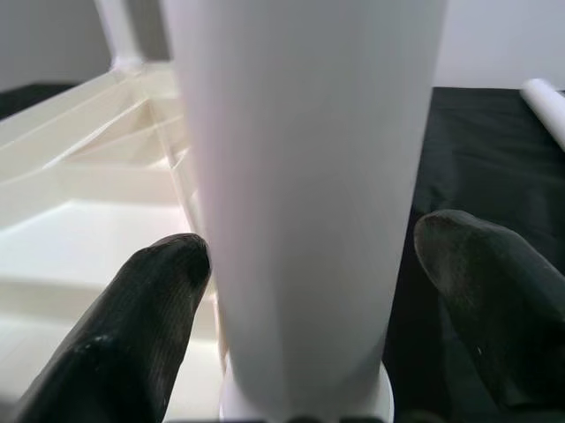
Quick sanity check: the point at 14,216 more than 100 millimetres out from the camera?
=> yes
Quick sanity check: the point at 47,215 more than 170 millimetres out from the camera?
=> yes
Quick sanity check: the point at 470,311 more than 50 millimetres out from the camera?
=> yes
